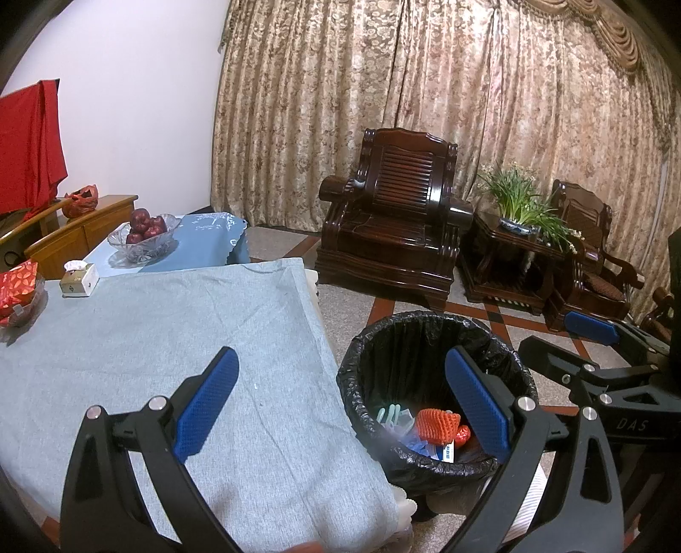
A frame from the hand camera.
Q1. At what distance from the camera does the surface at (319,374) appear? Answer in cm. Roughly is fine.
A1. around 37 centimetres

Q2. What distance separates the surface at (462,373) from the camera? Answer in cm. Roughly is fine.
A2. around 10 centimetres

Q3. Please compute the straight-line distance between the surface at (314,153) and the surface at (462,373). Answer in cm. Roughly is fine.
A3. around 225 centimetres

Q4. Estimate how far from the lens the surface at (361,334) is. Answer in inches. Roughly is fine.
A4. around 17 inches

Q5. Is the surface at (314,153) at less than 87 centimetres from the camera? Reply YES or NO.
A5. NO

